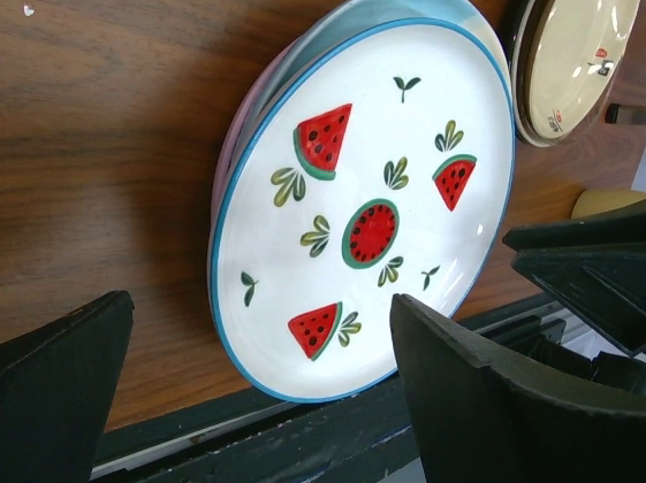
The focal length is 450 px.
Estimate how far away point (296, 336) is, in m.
0.24
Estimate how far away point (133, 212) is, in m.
0.20
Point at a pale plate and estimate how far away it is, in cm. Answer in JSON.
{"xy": [268, 280], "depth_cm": 20.9}
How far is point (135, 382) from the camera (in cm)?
23.1
